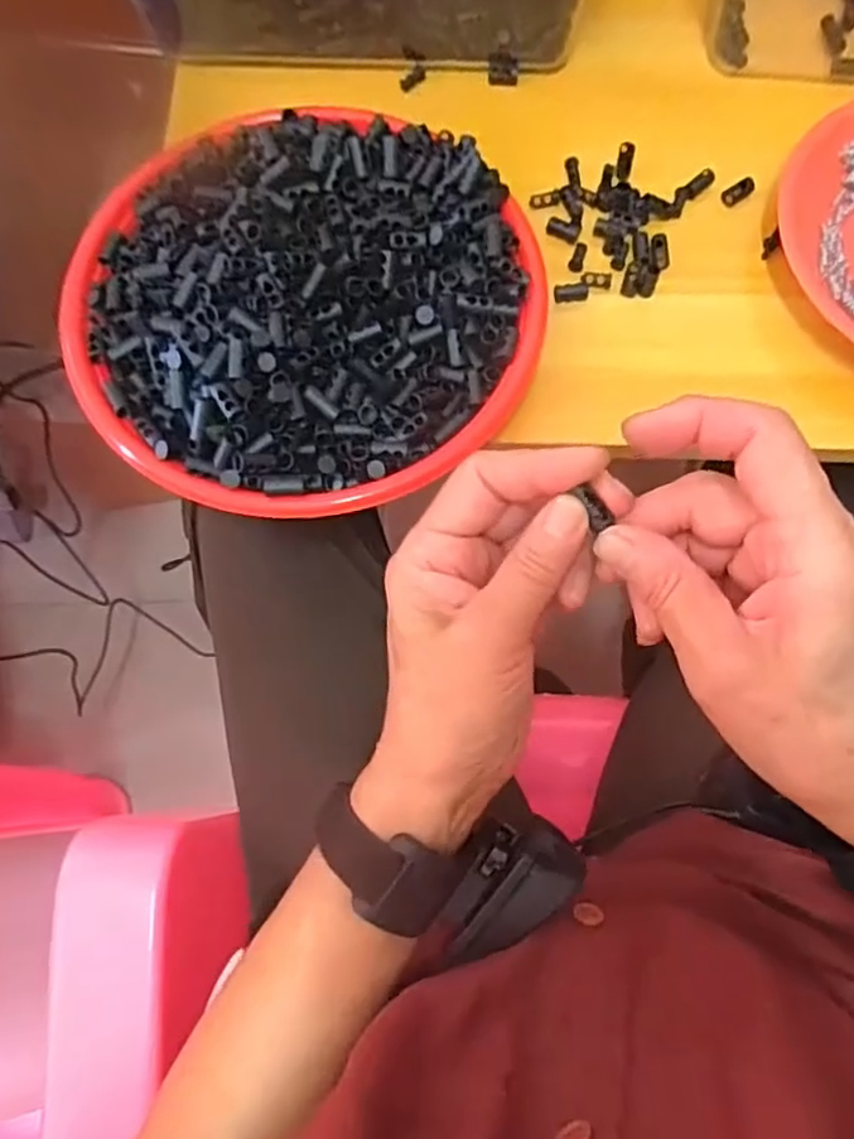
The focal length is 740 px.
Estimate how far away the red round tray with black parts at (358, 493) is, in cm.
37.3
